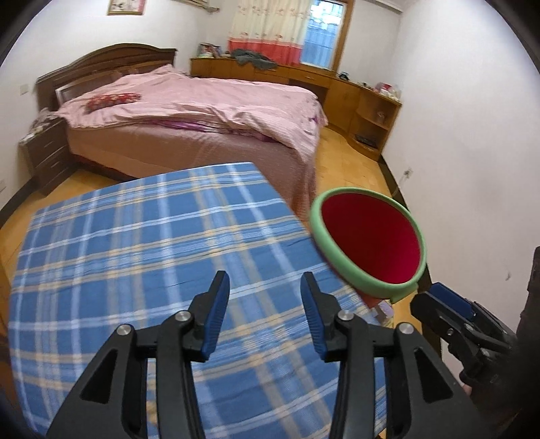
Distance between the spot at pixel (436,167) and the spot at pixel (275,90) please
A) 21.6 feet
B) 10.2 feet
C) 4.8 feet
D) 45.9 feet
C)
Depth ordering question: the spot at pixel (432,300) in front of the spot at pixel (168,64) relative to the camera?
A) Yes
B) No
A)
In this picture, how far from the camera is the spot at pixel (365,173)?
A) 3.8 feet
B) 6.2 feet
C) 10.0 feet
B)
Which is nearer to the camera, would you say: the spot at pixel (275,65) or the spot at pixel (436,167)?
A) the spot at pixel (275,65)
B) the spot at pixel (436,167)
B)
How far is the spot at pixel (432,300) from the spot at pixel (365,173)?
A) 6.8 feet
B) 24.1 feet
C) 3.6 feet
D) 12.8 feet
A)
How far does the spot at pixel (251,149) lie from the point of view of this shot?
A) 1.2 feet
B) 3.9 feet
C) 2.7 feet
D) 1.8 feet
C)
Taking 10 feet as the threshold, is the spot at pixel (275,90) beyond it from the camera?
A) No
B) Yes
A)
